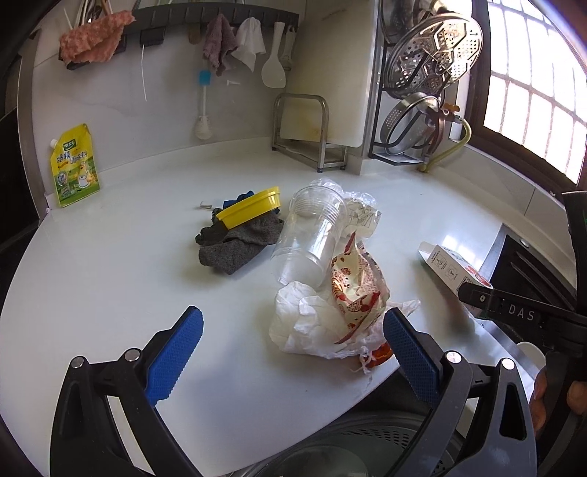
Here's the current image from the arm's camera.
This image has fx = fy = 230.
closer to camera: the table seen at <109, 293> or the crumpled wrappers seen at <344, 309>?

The crumpled wrappers.

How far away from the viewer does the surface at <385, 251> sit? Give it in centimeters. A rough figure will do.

26 cm.

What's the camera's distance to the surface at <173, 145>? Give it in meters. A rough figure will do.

0.46 m.

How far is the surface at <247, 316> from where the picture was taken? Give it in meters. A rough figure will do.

0.18 m.

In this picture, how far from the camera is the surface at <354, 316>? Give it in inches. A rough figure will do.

5 in.

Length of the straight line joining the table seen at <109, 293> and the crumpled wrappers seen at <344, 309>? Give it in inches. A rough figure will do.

9 in.

